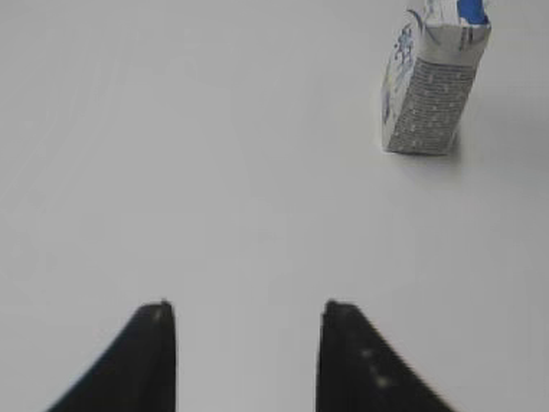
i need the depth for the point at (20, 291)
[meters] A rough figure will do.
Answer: about 0.38 meters
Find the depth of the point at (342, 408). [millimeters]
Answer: about 101 millimeters
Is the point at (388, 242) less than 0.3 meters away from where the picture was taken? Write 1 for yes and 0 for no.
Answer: 0
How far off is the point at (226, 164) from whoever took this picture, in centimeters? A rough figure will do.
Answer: about 44 centimeters
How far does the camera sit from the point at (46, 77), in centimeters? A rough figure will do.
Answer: about 48 centimeters
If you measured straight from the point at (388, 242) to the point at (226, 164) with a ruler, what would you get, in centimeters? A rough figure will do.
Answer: about 11 centimeters
